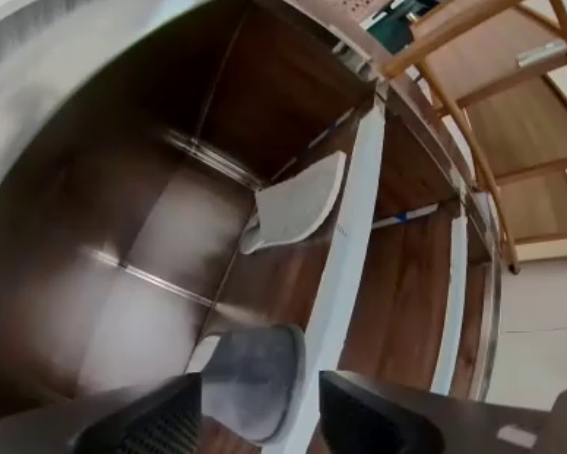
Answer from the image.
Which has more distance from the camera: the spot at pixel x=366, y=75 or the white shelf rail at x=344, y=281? The spot at pixel x=366, y=75
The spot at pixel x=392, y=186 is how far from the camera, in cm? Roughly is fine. Approximately 48 centimeters
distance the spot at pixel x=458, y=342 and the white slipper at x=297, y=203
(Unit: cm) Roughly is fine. Approximately 36 centimeters
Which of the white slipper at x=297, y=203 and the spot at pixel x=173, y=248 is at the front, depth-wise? The white slipper at x=297, y=203
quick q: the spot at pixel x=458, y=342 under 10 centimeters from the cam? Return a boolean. False
